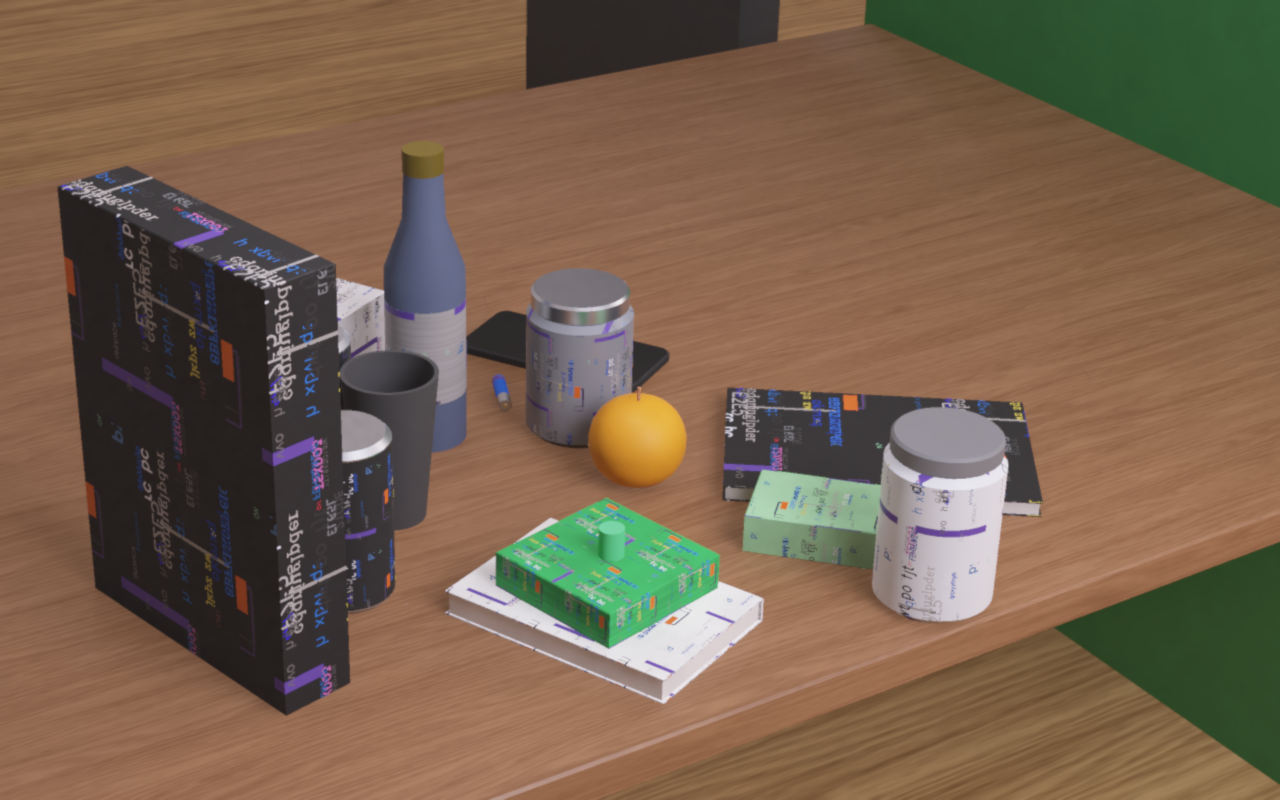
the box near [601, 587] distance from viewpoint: 1.5 metres
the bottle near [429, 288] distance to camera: 1.6 metres
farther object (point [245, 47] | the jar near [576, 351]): point [245, 47]
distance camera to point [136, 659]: 1.5 metres
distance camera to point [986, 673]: 2.5 metres
